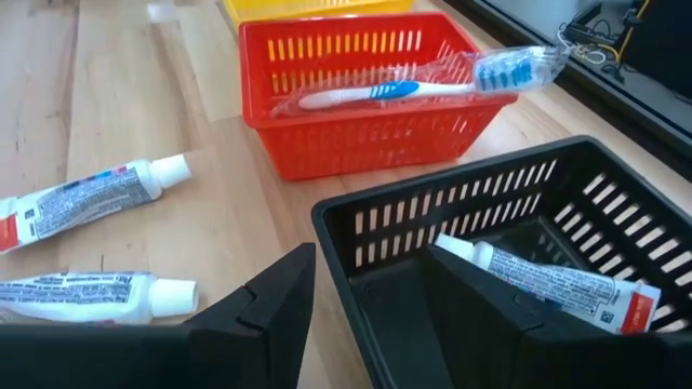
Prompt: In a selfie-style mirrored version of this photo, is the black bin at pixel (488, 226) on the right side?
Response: no

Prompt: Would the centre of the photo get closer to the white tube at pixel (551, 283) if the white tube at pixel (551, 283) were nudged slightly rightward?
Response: no

